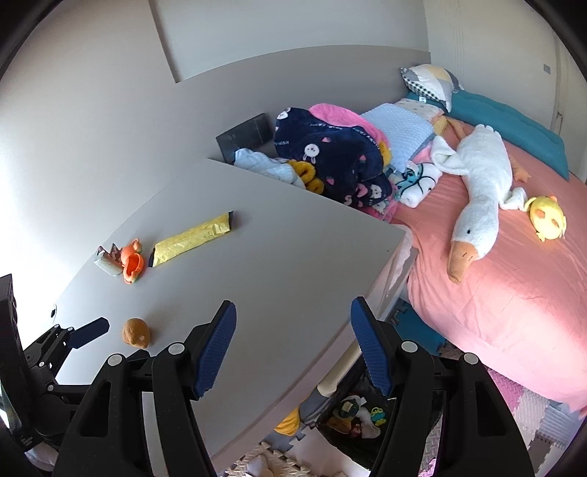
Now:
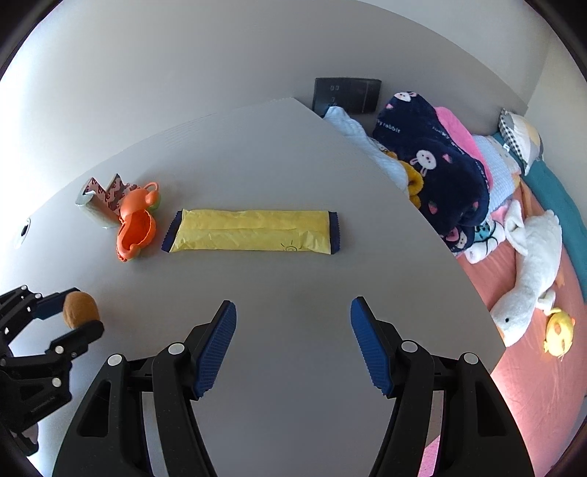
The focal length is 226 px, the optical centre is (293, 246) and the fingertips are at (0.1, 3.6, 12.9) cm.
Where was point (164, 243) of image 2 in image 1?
[149, 264]
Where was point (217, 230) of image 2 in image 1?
[172, 244]
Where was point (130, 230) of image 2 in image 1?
[129, 265]
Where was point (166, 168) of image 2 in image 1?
[141, 231]
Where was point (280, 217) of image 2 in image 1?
[201, 225]
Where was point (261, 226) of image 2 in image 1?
[191, 232]
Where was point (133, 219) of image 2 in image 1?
[129, 260]
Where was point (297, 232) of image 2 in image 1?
[209, 227]
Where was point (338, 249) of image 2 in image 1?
[234, 226]
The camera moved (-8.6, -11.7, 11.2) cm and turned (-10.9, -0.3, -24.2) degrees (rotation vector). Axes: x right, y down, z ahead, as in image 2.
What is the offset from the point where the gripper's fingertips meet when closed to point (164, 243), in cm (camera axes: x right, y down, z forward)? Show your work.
In image 1: (149, 264)
Lens distortion: too large to triangulate
Estimated depth ≈ 17.2 cm
Right of the camera ≈ -11.1 cm
Down from the camera ≈ -0.2 cm
From the fingertips = (right, down, depth) − fingertips = (-11.1, -0.2, 17.2) − (0.1, 3.6, 12.9) = (-11.2, -3.8, 4.3) cm
Between the fingers? no
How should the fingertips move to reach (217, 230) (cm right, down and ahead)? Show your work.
In image 1: (172, 244)
Lens distortion: too large to triangulate
Estimated depth ≈ 17.1 cm
Right of the camera ≈ -6.0 cm
Down from the camera ≈ -1.3 cm
From the fingertips = (right, down, depth) − fingertips = (-6.0, -1.3, 17.1) − (0.1, 3.6, 12.9) = (-6.1, -4.9, 4.2) cm
Between the fingers? no
